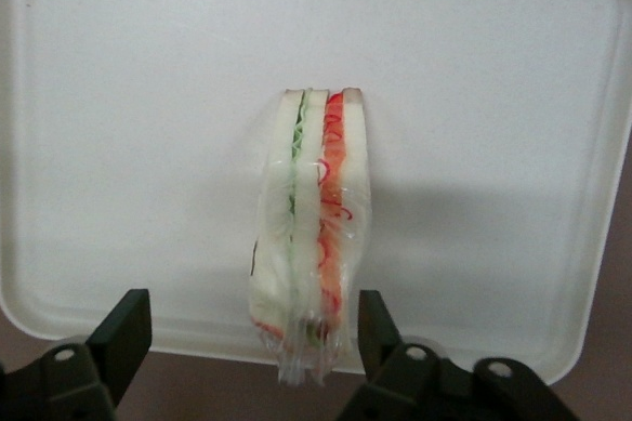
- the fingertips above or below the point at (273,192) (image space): below
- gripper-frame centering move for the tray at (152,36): 2.7 in left, 4.5 in up
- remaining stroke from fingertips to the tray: 4.3 in
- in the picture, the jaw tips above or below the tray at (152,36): below
